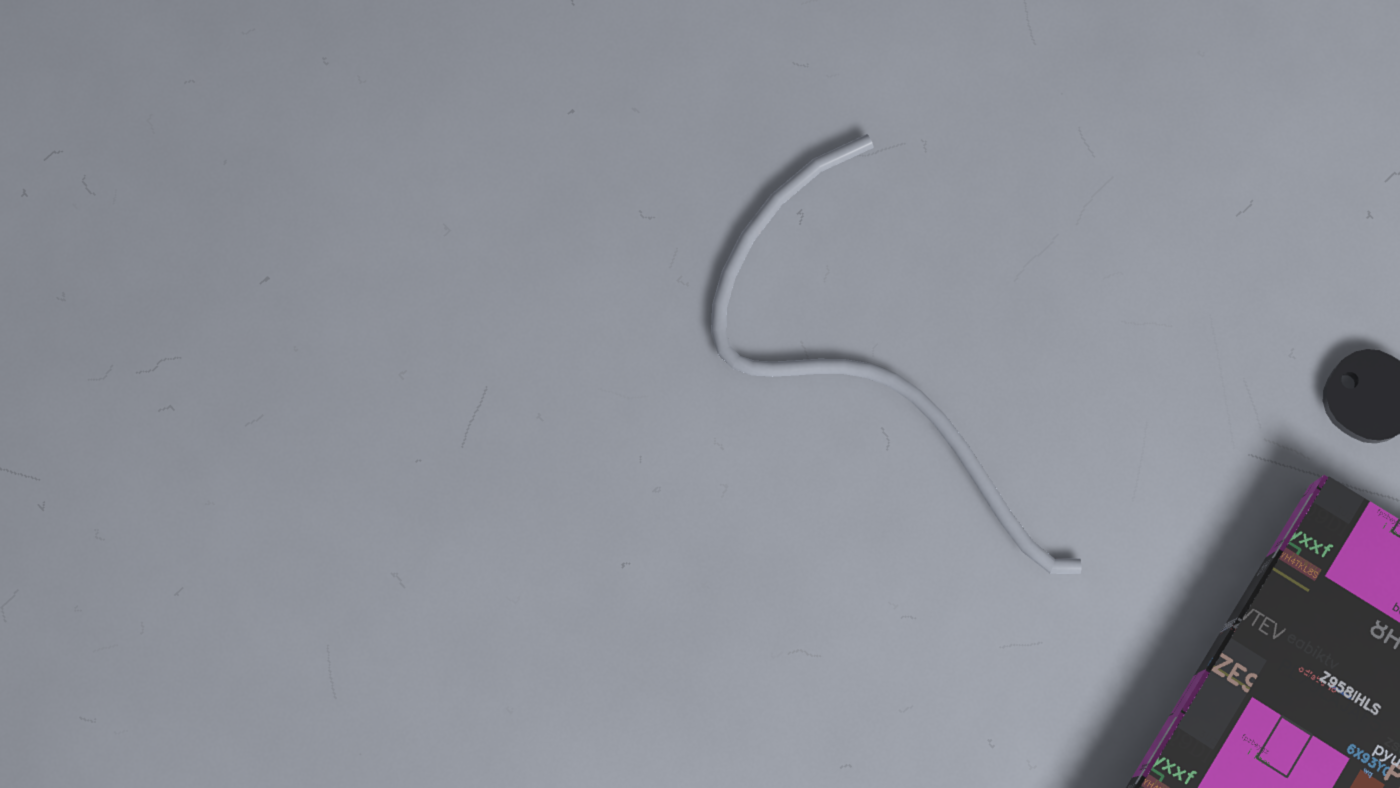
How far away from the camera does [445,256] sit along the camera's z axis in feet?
1.76

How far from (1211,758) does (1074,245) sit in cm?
12.4

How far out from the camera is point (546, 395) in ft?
1.74

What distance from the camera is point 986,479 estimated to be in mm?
520

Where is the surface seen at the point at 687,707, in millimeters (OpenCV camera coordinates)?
(-3, 71, 514)

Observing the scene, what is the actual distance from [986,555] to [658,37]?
147 millimetres

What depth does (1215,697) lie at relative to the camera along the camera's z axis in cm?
49.8

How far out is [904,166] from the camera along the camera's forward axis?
1.771 feet

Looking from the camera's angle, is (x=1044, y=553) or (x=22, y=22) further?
(x=22, y=22)

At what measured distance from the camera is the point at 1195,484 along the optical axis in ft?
1.71

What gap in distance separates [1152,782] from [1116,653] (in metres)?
0.03

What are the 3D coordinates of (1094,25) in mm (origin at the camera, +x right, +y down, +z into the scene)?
(95, -89, 546)

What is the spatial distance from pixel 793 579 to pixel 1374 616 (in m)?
0.13

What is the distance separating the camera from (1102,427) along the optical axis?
525 millimetres

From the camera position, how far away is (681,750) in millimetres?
512

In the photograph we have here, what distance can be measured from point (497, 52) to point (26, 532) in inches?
6.24

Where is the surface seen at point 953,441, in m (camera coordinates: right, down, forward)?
(0.058, 0.011, 0.522)

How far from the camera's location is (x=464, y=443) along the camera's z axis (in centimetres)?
52.8
